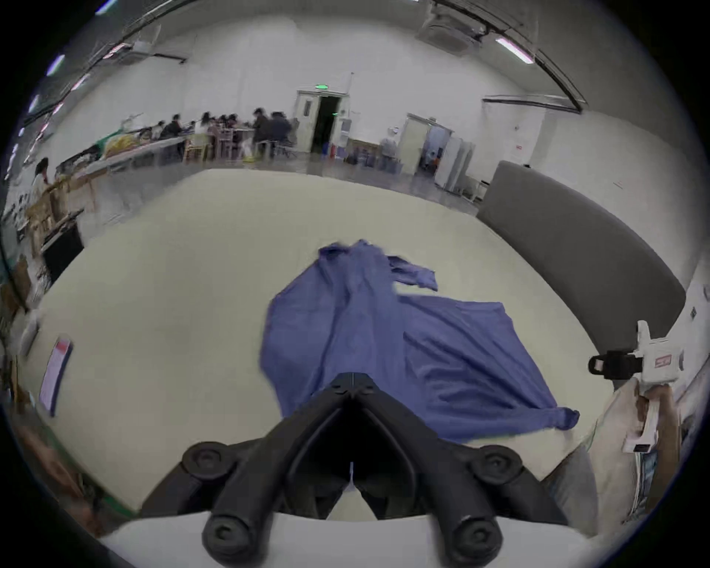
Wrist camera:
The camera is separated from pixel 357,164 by 224.7 inches.
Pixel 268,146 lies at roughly 152.7 inches from the camera.
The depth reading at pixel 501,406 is 11.8 inches.
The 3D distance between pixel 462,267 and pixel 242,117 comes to 304.8 inches.
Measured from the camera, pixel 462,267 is 27.9 inches away.
